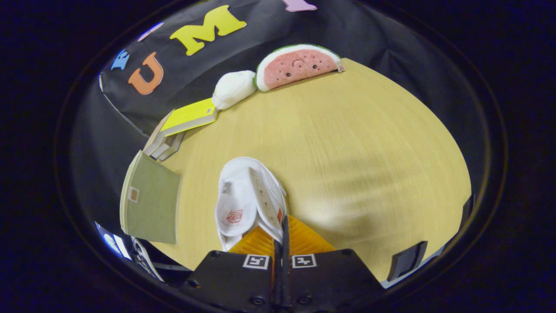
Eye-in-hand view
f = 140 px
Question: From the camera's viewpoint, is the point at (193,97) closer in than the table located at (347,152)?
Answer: no

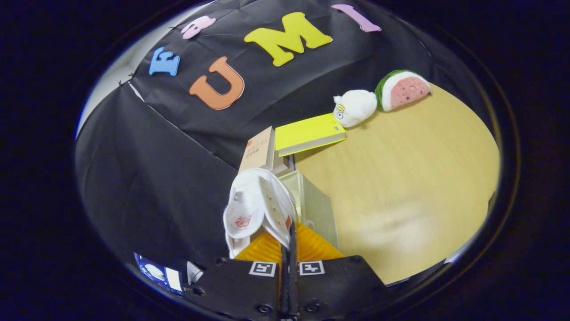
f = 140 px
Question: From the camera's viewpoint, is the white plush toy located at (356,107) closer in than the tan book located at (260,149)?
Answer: yes

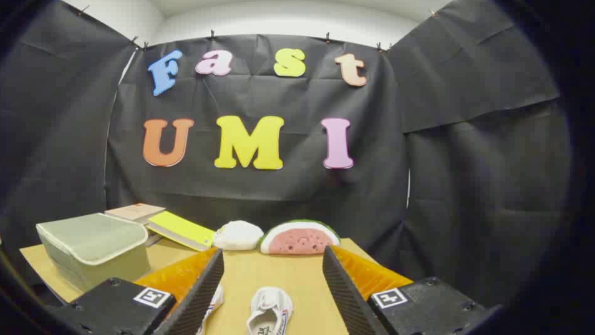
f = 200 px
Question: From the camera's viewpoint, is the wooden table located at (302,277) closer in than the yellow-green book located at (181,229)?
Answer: yes

